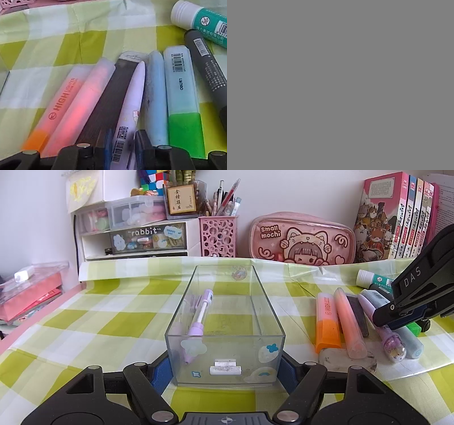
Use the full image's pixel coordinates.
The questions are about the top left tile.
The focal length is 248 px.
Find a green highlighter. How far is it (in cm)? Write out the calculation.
Location: (182, 99)
Edges: (167, 104), (198, 101)
Apparent size = sqrt((198 - 167)^2 + (104 - 101)^2) = 31 px
Real size ≈ 2.4 cm
Distance = focal length * real size / apparent size = 248 * 2.4 / 31 = 19.2 cm
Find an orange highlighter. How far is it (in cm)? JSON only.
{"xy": [58, 109], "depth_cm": 20.0}
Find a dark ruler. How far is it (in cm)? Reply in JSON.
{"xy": [111, 99], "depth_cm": 19.8}
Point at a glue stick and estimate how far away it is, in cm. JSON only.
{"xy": [223, 33], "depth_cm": 21.7}
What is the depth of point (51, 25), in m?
0.31
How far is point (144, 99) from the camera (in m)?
0.20
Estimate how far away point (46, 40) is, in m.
0.30
